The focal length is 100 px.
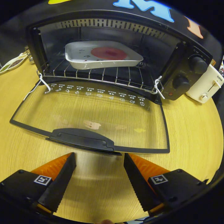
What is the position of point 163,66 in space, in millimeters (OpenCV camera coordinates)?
(107, -104, 161)

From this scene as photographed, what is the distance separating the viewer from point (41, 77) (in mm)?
162

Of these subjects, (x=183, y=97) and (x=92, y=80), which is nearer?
(x=92, y=80)

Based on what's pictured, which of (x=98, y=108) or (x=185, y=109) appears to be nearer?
(x=98, y=108)

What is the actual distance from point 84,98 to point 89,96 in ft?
0.040

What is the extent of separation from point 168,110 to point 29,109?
0.307 metres

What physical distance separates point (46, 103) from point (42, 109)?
1.8 centimetres

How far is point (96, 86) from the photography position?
0.701ft

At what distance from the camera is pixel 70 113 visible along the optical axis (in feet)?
0.532

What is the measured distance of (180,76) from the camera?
5.84 inches

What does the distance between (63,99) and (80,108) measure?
0.044 meters

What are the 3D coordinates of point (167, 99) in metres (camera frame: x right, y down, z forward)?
(0.151, -0.038, 0.241)

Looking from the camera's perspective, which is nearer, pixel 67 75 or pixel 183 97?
pixel 67 75

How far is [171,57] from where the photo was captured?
0.132 metres

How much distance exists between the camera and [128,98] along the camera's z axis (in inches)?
8.24

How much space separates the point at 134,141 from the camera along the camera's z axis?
0.154 m

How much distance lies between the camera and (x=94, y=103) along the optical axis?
0.184 m
